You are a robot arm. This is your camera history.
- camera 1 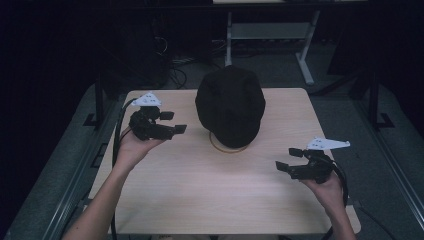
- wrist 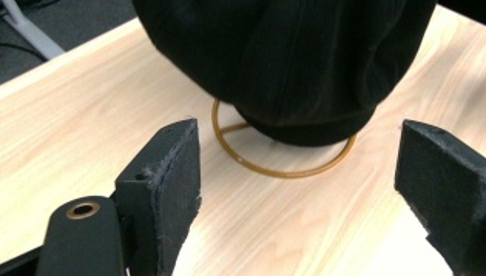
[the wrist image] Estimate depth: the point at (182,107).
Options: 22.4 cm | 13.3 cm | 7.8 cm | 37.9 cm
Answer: 37.9 cm
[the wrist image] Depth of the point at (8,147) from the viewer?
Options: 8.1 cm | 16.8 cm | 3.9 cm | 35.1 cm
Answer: 35.1 cm
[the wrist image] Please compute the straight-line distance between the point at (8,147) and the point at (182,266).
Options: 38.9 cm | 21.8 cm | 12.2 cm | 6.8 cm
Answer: 21.8 cm
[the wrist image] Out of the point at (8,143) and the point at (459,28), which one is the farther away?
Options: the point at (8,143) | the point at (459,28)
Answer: the point at (459,28)
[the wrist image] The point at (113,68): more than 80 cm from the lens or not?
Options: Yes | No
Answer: No
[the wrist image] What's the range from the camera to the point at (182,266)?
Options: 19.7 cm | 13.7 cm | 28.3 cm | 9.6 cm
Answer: 28.3 cm
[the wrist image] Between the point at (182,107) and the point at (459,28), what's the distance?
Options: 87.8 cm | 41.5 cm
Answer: 41.5 cm
